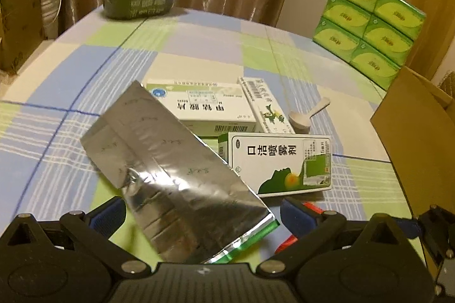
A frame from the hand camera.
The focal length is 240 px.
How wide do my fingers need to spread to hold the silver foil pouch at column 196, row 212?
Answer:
Around 7.5 centimeters.
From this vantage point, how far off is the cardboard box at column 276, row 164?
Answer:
Around 19.8 centimeters.
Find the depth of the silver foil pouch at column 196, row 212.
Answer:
Around 15.0 centimeters.
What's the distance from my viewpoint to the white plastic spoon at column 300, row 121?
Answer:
Around 28.7 centimeters.
